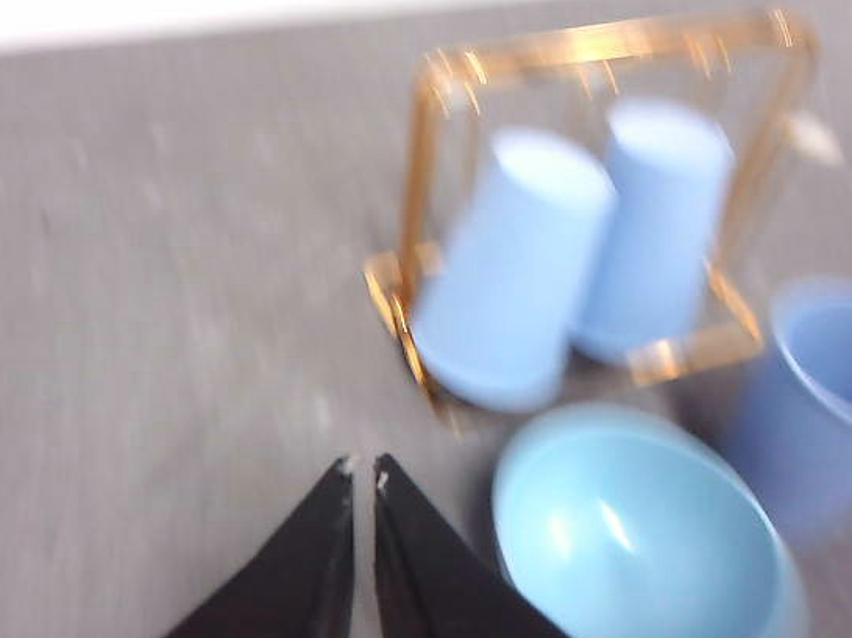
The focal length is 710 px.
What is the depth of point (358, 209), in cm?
53.8
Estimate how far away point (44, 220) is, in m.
0.512
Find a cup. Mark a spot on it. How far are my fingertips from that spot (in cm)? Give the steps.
Where the fingertips would meet: at (370, 479), depth: about 12.3 cm
Cup: at (493, 317), depth: about 33.5 cm
Ahead = object depth - fingertip depth = 33.5 - 12.3 = 21.2 cm
Right of the fingertips: about 6.0 cm
Down from the fingertips: about -2.6 cm
Distance = sqrt(ahead^2 + right^2 + down^2) = sqrt(21.2^2 + 6.0^2 + (-2.6)^2) = 22.2 cm
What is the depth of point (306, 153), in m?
0.587
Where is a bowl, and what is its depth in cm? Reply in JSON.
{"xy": [631, 534], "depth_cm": 34.8}
